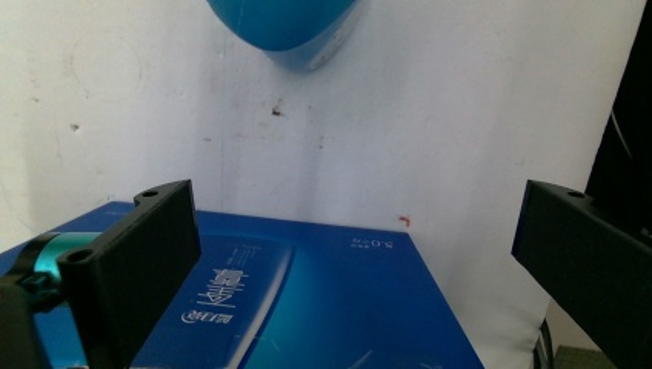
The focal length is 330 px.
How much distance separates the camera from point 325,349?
0.139 metres

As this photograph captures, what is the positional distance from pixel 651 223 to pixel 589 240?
293 millimetres

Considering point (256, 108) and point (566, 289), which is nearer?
point (566, 289)

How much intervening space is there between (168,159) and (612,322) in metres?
0.268

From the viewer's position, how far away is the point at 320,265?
0.206m

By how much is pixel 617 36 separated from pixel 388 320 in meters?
0.267

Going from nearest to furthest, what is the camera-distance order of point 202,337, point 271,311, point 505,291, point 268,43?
point 268,43 → point 202,337 → point 271,311 → point 505,291

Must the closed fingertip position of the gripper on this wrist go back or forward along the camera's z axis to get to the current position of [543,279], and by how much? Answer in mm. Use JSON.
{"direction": "back", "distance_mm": 26}

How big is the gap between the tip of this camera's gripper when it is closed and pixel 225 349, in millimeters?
79

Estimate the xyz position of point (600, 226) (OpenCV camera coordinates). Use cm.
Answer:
(5.9, 0.9, 7.0)

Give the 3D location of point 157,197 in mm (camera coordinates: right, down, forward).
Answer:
(-42, 3, 84)

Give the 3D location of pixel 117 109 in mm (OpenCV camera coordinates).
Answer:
(-156, -56, 250)

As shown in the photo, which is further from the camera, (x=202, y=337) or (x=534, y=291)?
(x=534, y=291)

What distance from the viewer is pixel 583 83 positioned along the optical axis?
25.1cm

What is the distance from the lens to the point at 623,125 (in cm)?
25.8

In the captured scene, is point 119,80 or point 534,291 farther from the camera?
point 534,291

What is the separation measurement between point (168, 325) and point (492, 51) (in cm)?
26.8

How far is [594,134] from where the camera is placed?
260 mm

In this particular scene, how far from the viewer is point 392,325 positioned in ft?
0.526

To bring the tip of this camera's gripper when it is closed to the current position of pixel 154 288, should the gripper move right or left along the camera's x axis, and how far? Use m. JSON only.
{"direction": "left", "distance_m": 0.049}

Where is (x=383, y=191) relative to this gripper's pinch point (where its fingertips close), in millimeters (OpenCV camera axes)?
(37, -1, 156)

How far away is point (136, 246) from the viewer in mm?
69

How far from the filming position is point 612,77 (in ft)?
0.820

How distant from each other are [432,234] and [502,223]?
5.9 cm

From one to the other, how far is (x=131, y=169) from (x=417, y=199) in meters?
0.230

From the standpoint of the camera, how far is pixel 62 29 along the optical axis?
0.236 metres

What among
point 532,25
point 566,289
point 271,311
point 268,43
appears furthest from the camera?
point 532,25
